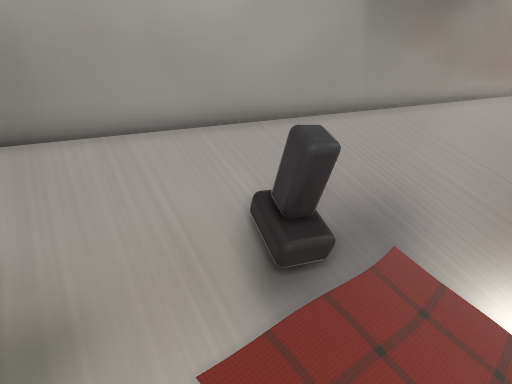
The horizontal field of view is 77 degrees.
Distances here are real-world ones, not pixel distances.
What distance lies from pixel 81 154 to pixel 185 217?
0.137m

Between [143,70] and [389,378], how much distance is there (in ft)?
1.163

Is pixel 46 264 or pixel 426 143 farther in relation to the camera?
pixel 426 143

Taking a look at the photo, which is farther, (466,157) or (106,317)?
(466,157)

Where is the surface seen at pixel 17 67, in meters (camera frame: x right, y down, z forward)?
(-0.213, -0.111, 0.288)

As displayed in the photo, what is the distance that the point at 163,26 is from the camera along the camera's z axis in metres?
0.328

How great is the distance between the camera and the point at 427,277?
0.293m

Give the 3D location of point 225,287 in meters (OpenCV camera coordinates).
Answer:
(-0.023, 0.073, 0.245)

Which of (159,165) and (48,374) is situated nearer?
(48,374)

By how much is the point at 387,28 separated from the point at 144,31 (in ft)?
1.201

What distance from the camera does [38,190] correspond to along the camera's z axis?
0.283 meters

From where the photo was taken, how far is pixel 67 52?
0.985 ft

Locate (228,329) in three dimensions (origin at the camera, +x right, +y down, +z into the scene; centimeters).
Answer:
(-1.9, 9.4, 22.0)

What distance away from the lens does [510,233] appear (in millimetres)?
376

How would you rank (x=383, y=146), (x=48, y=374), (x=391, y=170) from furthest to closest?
(x=383, y=146) > (x=391, y=170) > (x=48, y=374)

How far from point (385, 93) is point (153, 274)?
0.531m

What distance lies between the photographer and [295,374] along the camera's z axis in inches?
8.07

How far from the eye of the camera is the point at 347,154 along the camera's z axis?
1.463 feet

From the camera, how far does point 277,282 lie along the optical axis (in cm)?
25.8

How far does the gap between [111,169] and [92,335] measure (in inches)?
6.79

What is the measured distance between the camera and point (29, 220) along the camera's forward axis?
0.844 ft

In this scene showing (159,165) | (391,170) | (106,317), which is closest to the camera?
(106,317)

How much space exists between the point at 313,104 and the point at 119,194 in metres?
0.337
